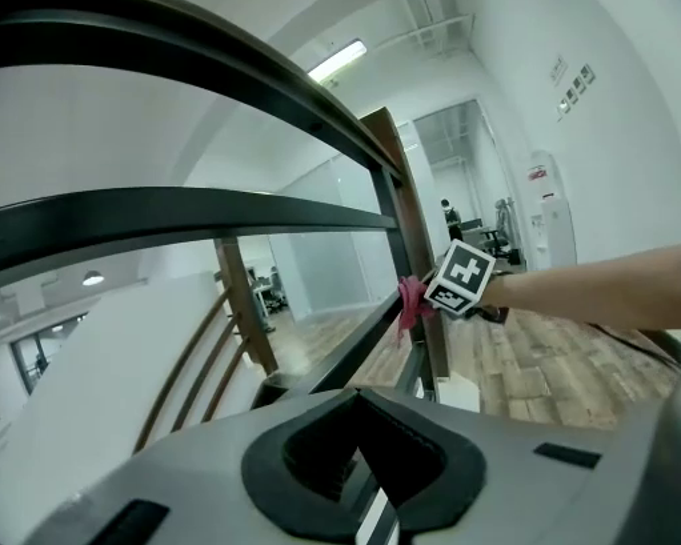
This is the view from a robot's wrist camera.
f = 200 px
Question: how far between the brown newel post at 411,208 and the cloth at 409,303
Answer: About 49.6 cm

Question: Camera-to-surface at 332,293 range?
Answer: About 351.3 cm

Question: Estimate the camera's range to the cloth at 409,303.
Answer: About 39.0 cm

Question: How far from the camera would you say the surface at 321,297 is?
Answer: About 364.5 cm

